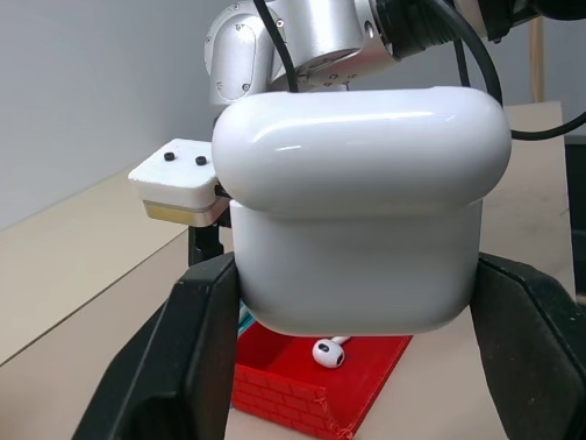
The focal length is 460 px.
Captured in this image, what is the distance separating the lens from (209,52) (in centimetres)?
30.4

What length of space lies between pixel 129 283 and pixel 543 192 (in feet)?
1.223

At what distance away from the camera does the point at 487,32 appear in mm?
256

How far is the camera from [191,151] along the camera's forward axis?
240 mm

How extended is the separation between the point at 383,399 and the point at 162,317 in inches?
6.80

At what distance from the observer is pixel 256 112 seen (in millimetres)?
75

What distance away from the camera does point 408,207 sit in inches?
3.03

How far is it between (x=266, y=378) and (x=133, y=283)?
0.242 m

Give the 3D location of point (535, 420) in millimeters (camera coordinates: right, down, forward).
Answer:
(37, 31, 67)

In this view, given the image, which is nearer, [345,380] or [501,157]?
[501,157]

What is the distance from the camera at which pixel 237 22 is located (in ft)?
0.954

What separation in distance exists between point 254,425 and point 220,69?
0.210m

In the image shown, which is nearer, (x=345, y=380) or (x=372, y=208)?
(x=372, y=208)

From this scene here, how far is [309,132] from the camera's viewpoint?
0.239 feet

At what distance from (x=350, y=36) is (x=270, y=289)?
0.218 meters

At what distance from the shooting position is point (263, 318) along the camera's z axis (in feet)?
0.320

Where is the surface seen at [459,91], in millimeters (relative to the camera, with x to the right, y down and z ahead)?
(27, -21, 75)

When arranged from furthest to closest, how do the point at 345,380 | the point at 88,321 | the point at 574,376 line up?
the point at 88,321, the point at 345,380, the point at 574,376

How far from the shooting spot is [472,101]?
7.3 cm

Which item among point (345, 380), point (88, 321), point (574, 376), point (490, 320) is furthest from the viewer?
point (88, 321)

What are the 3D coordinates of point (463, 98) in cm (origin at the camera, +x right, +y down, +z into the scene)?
(2.7, -2.0, 7.4)

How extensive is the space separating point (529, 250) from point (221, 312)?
28.8 cm
